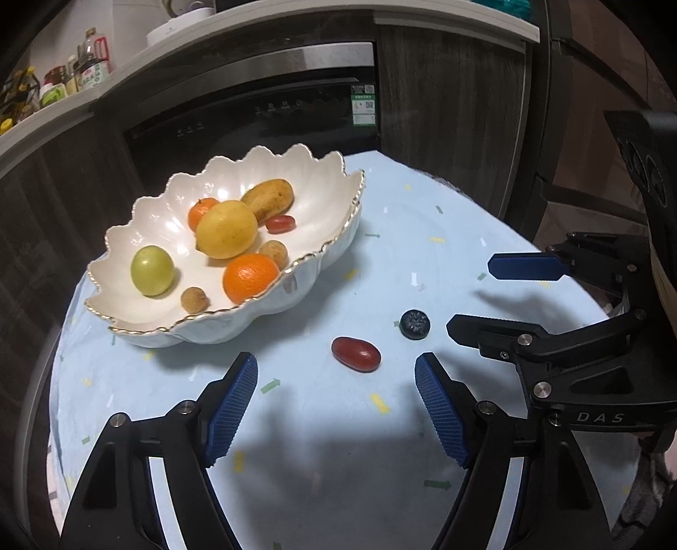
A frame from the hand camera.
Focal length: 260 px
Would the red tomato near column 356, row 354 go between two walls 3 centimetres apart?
yes
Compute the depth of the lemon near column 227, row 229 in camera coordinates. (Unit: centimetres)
Roughly 21.3 centimetres from the viewpoint.
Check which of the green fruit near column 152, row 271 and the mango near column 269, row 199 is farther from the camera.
The mango, it's more distant.
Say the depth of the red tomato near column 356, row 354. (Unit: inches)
About 6.3 inches.
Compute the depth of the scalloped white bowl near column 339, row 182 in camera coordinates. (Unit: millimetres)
About 246 millimetres from the camera.
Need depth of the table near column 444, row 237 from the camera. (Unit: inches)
Looks like 9.7 inches.
